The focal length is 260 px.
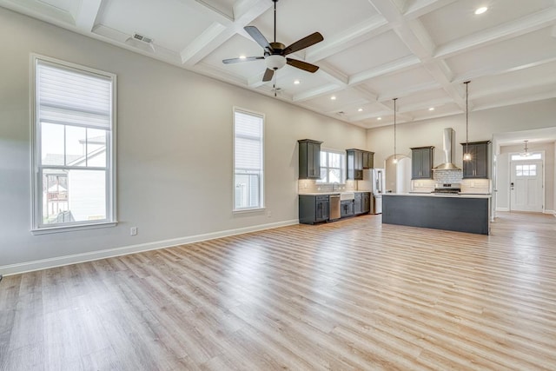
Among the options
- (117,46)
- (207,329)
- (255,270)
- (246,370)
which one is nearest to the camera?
(246,370)

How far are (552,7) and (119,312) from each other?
20.6ft

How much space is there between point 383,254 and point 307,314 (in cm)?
244

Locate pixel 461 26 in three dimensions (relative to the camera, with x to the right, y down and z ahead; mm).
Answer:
(2750, -2380, 3850)

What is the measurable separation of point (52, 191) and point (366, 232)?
596 centimetres

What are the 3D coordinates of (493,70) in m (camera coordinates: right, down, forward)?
(4.27, -2.27, 5.10)

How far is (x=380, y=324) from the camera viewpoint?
7.02 feet

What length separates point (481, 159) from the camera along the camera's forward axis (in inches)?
305

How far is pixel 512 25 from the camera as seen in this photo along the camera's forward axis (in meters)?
3.73

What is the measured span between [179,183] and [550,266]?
19.5 feet

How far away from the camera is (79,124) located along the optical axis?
12.7 feet

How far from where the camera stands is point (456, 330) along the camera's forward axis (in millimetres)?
2043

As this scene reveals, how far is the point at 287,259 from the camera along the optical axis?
4008 mm

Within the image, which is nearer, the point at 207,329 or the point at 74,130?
the point at 207,329

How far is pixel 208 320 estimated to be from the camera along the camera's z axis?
88.0 inches

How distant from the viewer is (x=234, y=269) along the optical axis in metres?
3.52

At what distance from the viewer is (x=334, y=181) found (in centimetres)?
901

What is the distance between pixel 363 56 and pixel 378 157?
607 centimetres

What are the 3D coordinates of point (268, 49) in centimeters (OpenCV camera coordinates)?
(-12, -170, 320)

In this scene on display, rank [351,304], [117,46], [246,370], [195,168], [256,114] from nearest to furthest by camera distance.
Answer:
1. [246,370]
2. [351,304]
3. [117,46]
4. [195,168]
5. [256,114]

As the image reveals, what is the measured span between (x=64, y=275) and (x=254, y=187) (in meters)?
3.93

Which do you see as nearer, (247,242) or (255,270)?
(255,270)
